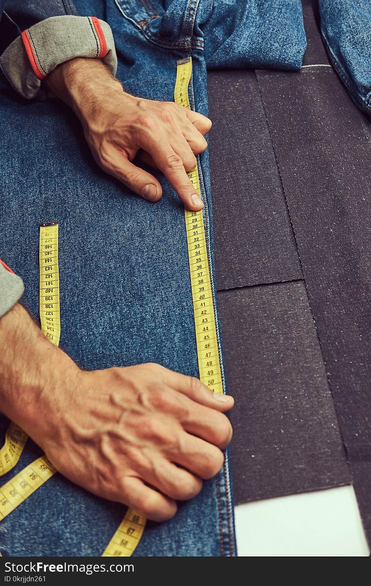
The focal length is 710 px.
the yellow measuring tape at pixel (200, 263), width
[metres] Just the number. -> 0.019
